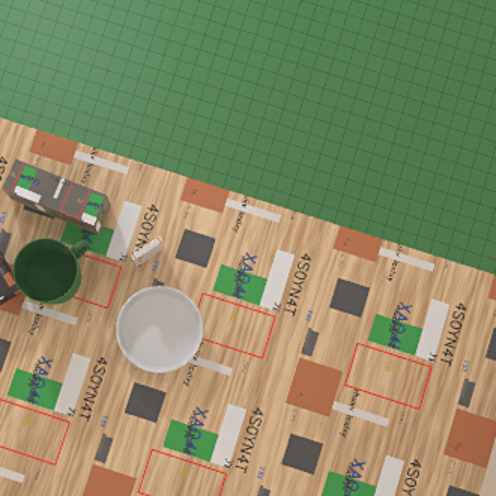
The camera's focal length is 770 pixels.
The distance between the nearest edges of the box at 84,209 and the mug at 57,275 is 20 mm.
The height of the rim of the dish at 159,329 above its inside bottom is 22 mm.
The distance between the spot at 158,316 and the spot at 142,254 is 108 mm.
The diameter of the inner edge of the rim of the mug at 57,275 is 92 mm.
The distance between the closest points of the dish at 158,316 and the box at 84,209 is 113 mm.
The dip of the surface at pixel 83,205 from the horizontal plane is 0°.
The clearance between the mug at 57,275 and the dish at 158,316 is 74 mm.
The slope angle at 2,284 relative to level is 0°.
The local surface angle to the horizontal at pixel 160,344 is 0°.
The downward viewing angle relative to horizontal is 79°.
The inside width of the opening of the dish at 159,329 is 127 mm.
